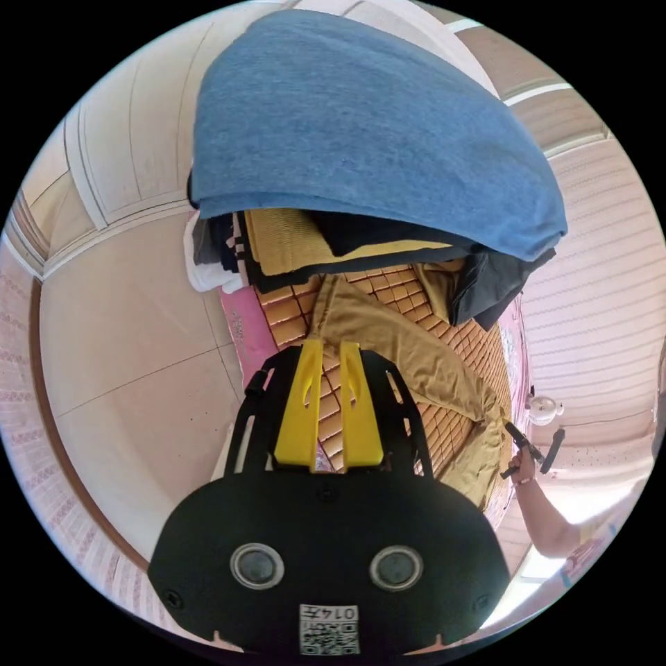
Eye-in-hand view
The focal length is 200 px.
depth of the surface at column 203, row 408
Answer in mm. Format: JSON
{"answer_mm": 509}
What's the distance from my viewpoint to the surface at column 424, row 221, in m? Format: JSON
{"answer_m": 0.074}
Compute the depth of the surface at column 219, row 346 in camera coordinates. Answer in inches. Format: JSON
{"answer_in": 22.6}
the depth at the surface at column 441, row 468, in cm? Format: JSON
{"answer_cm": 30.9}
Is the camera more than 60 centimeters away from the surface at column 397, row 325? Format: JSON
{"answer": false}
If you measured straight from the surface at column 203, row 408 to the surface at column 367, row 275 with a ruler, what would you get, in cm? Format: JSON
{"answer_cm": 60.4}
